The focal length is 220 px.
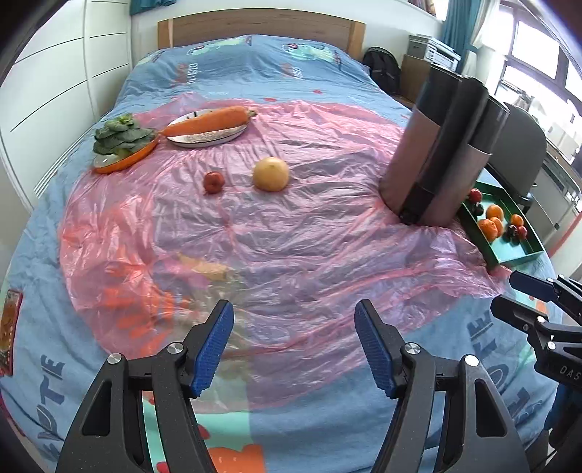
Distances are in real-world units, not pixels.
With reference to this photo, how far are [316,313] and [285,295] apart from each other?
0.115ft

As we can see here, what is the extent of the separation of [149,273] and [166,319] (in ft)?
0.20

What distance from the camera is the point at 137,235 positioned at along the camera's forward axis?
23.0 centimetres

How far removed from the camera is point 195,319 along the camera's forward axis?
19.2cm

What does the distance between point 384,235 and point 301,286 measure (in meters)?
0.13

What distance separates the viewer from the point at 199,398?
0.490 feet

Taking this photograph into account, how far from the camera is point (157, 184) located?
11.43 inches

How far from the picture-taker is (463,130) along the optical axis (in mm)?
146

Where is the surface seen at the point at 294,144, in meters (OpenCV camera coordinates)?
(0.005, -0.186, 0.381)

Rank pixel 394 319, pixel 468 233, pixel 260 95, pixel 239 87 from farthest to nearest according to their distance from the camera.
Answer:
pixel 239 87
pixel 260 95
pixel 468 233
pixel 394 319

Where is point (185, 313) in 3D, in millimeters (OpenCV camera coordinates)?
(-105, 66, 195)

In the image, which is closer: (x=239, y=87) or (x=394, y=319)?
(x=394, y=319)

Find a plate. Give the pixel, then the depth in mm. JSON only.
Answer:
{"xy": [207, 138], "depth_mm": 390}

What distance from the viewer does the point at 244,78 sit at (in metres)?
0.79

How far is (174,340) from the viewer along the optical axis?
0.18 metres

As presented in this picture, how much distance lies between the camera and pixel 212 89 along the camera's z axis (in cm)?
66.4

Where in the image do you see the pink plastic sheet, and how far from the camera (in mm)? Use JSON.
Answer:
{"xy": [291, 255], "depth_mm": 247}

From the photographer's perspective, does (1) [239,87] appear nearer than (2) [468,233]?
No
